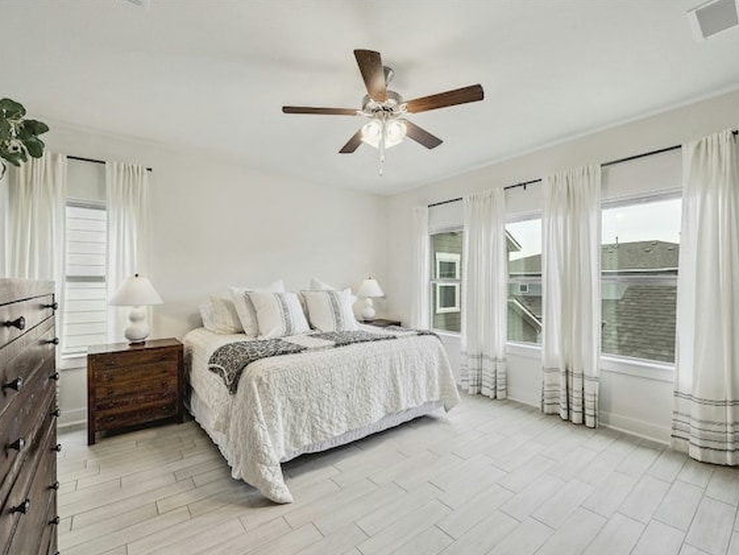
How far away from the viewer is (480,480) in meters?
2.21

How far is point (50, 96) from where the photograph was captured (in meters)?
2.55

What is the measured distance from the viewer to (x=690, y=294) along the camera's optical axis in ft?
8.25

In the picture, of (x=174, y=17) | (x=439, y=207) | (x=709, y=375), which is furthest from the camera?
(x=439, y=207)

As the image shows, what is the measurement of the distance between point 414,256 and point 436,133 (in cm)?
191

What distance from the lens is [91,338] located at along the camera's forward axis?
316 centimetres

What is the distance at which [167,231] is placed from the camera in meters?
3.53

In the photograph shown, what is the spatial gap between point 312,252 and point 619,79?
11.4ft

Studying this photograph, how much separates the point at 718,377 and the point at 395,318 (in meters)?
3.46

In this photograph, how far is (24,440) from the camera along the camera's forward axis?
87cm

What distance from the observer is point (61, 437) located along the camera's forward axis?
283cm

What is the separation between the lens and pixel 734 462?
2.30 m

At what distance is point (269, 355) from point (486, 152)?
2905mm

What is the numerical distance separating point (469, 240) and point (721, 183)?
211 cm

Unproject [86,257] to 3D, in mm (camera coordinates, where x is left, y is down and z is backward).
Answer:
(2554, -179, -3178)

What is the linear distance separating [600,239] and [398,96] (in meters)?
2.15

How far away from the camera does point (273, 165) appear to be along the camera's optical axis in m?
3.96

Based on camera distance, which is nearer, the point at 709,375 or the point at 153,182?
the point at 709,375

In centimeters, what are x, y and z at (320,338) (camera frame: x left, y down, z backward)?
(42, 52, -299)

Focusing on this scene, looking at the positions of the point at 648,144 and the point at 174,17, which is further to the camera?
the point at 648,144

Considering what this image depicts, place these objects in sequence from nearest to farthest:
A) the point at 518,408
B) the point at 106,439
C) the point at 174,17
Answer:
the point at 174,17
the point at 106,439
the point at 518,408

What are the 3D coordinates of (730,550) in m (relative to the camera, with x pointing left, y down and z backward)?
(-1.71, 1.29, -1.61)

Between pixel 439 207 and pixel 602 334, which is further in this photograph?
pixel 439 207
